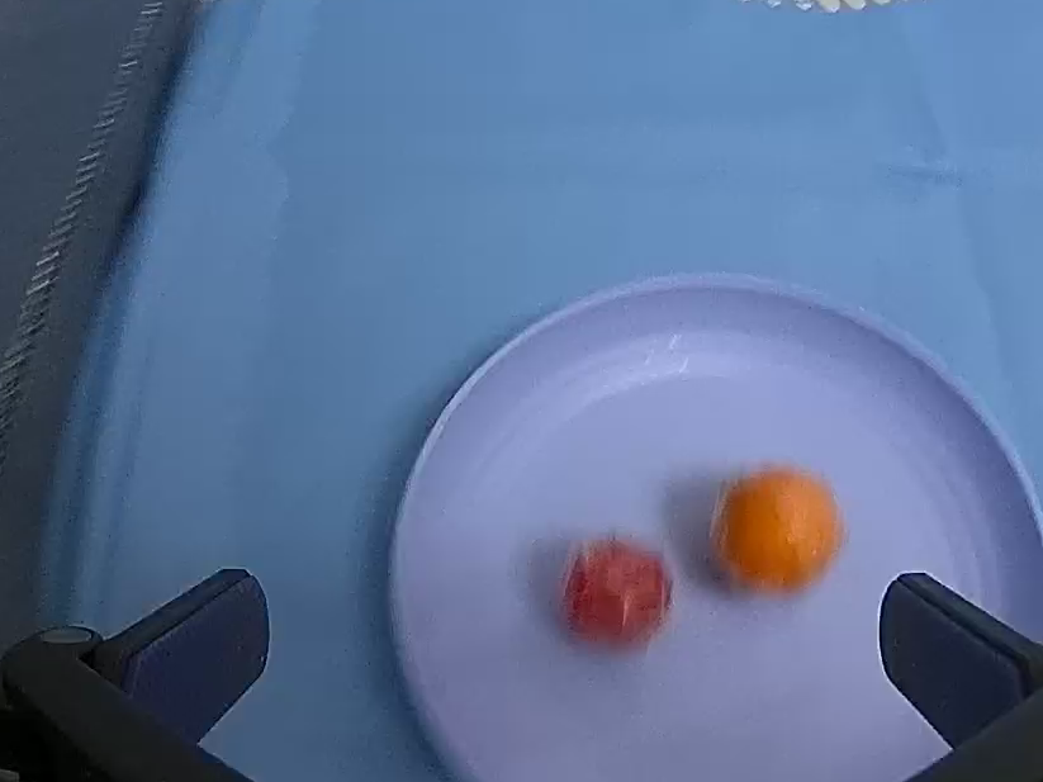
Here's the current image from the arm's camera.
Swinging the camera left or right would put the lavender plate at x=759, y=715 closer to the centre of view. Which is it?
right
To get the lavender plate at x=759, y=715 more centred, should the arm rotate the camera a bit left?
no
